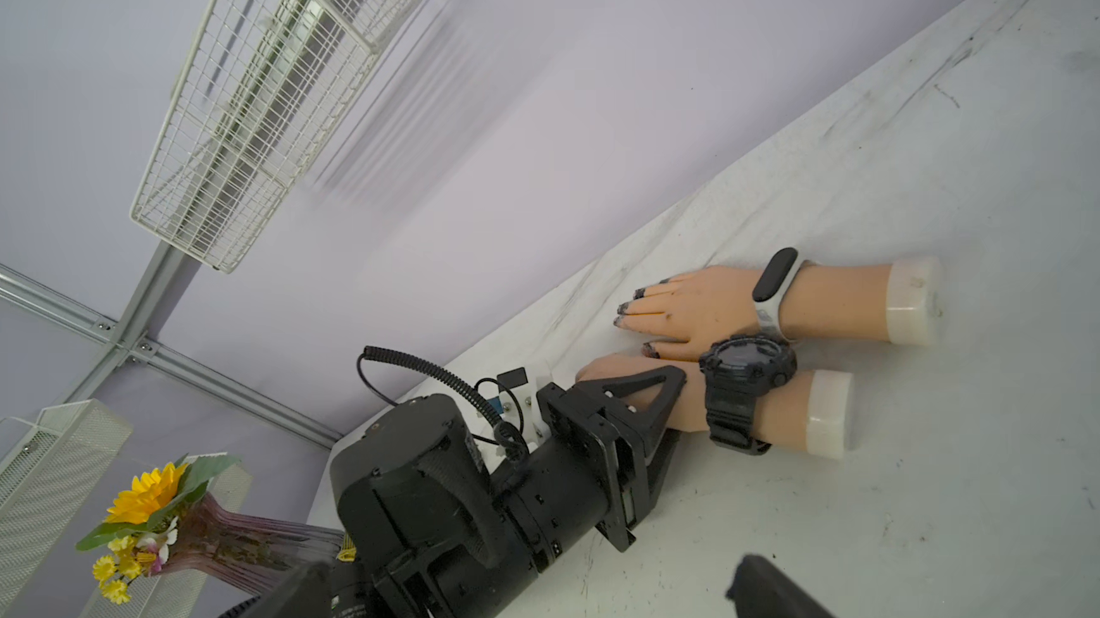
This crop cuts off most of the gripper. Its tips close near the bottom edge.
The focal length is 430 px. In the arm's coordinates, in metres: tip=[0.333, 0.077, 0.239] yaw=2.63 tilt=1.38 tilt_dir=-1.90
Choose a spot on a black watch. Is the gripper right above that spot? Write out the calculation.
Black watch: at (745, 368)
Where the gripper would land: below the picture
Gap right in the picture: about 0.040 m
Gap up in the picture: about 0.143 m
Picture right, in the arm's axes = (cos(yaw), sin(yaw)) = (cos(2.63), sin(2.63)) = (-0.872, 0.490)
Picture up, in the arm's axes = (-sin(yaw), cos(yaw)) = (-0.490, -0.872)
Move = gap right * picture right + gap up * picture up = 0.040 * (-0.872, 0.490) + 0.143 * (-0.490, -0.872) = (-0.105, -0.105) m
Goal = tip + move = (0.333, 0.077) + (-0.105, -0.105) = (0.228, -0.028) m
Distance to move = sqrt((-0.105)^2 + (-0.105)^2) = 0.148 m
Lined up (within 0.02 m)? 0.148 >= 0.02, so no
